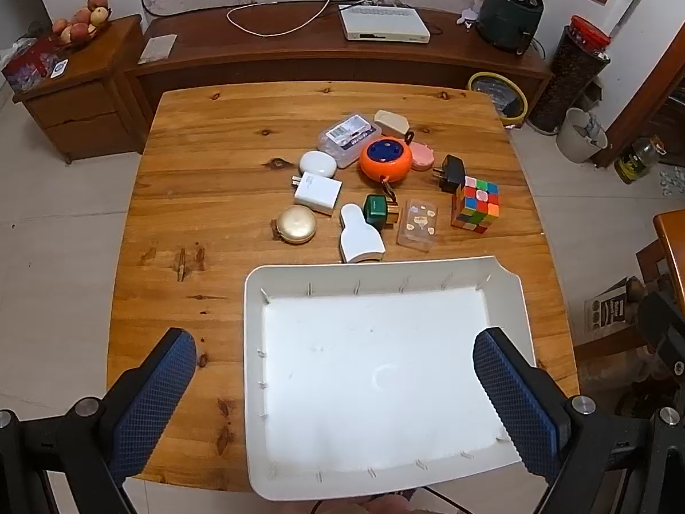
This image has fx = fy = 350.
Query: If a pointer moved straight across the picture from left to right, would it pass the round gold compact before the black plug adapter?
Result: yes
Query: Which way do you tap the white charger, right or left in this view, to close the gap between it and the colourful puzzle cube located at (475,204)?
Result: right
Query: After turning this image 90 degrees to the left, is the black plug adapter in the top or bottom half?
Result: top
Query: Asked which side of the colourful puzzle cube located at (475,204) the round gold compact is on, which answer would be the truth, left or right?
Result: left
